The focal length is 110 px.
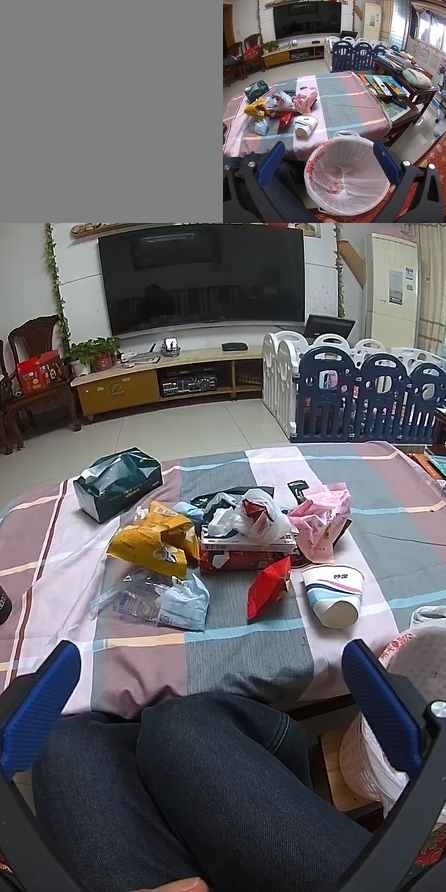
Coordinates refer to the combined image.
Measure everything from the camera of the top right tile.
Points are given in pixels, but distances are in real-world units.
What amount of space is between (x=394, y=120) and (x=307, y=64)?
217.9 centimetres

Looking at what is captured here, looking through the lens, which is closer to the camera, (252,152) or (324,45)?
(252,152)

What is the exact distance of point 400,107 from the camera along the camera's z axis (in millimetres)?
530

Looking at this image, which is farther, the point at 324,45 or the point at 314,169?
the point at 324,45

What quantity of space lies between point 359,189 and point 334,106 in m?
0.403

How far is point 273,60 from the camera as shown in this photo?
1.927 m

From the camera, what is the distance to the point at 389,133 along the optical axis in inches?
24.02

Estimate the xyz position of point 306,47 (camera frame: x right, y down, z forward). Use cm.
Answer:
(-62.9, -147.1, 206.4)

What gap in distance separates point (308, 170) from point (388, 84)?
0.644 m

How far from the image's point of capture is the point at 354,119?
45.1cm

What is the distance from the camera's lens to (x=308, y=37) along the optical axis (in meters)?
2.158

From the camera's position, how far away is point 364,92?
1.947ft

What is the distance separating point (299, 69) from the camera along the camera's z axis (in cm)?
196.7

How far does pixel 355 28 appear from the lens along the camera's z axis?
2.264 meters

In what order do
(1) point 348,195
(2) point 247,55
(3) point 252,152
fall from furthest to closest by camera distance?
(2) point 247,55 > (1) point 348,195 > (3) point 252,152

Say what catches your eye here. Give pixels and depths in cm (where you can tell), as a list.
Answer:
- cup (305, 124): 37.6 cm
- white bin (348, 178): 42.8 cm
- red patterned chair (442, 154)

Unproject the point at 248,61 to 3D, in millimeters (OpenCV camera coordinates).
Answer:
(-1969, -1160, 1621)

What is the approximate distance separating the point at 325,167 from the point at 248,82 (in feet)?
8.111
